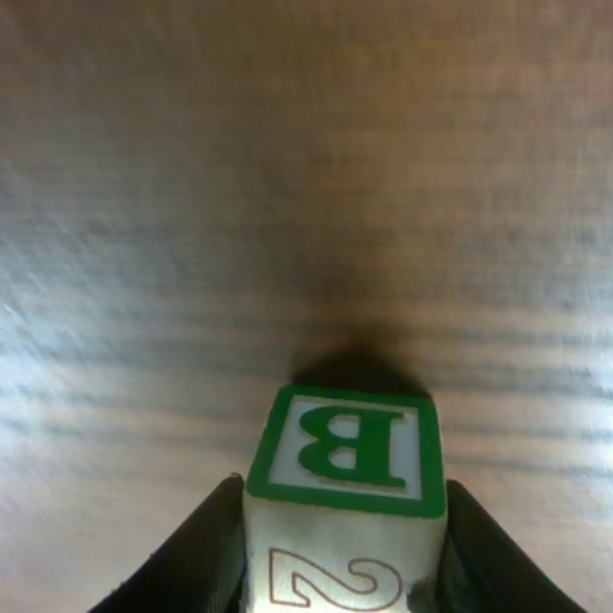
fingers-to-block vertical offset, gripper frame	up: 13 millimetres
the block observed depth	82 millimetres
